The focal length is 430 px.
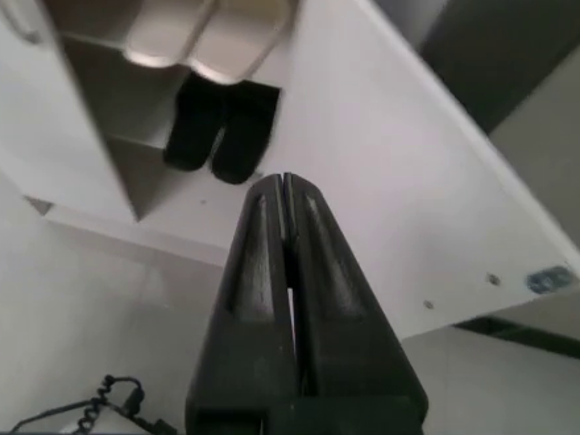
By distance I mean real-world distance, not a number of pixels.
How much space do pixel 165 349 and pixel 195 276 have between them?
0.629 ft

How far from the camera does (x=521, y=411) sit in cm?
110.5

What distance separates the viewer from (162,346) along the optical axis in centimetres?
102.0

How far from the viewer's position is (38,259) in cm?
104.0

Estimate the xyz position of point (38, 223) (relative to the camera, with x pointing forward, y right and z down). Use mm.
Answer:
(1067, -661, 15)

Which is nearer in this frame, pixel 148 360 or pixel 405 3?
pixel 405 3

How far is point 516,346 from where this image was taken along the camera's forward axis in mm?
1148

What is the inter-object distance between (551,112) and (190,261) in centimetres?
85.9

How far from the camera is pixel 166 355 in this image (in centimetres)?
101.6

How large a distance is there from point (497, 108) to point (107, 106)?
0.667 meters

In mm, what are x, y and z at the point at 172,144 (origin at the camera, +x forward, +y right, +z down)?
(768, -218, -135)

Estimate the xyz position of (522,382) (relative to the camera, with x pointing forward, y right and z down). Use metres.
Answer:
(1.125, 0.577, 0.413)

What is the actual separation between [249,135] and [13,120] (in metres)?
0.382

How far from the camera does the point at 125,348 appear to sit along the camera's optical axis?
100.8 centimetres

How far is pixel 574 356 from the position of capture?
1.152 meters

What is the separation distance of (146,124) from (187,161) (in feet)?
0.390

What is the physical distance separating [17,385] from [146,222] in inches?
19.52

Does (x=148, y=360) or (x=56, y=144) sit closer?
(x=56, y=144)

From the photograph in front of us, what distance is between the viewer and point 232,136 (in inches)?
30.77

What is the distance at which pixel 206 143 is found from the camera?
2.571 feet

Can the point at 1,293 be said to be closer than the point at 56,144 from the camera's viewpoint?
No
